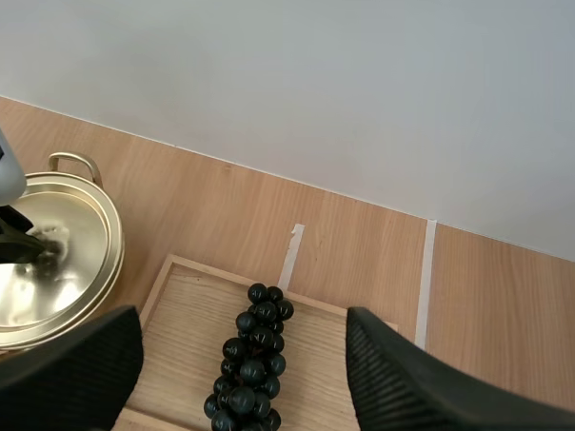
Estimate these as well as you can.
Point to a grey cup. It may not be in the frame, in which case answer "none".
none
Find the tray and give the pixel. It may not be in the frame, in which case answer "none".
x=183, y=315
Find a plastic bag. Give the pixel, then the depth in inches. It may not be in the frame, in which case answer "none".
none
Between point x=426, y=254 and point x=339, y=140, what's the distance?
I'd say 7.3 in.
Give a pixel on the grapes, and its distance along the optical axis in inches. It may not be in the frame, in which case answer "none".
x=248, y=366, 12.3 in
